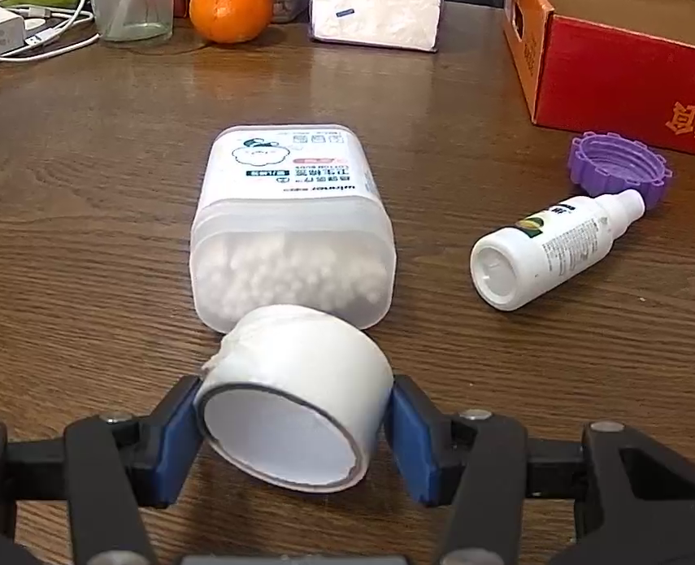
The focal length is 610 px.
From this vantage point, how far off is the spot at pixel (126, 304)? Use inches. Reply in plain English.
Along the camera's viewing axis, the spot at pixel (126, 304) is 8.1 in out.
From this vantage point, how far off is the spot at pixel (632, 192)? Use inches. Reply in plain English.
Along the camera's viewing axis, the spot at pixel (632, 192) is 9.7 in out.
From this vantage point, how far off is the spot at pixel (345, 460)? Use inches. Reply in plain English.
Along the camera's viewing axis, the spot at pixel (345, 460) is 5.1 in out.
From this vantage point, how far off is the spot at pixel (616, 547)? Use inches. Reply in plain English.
Along the camera's viewing axis, the spot at pixel (616, 547) is 2.5 in out.
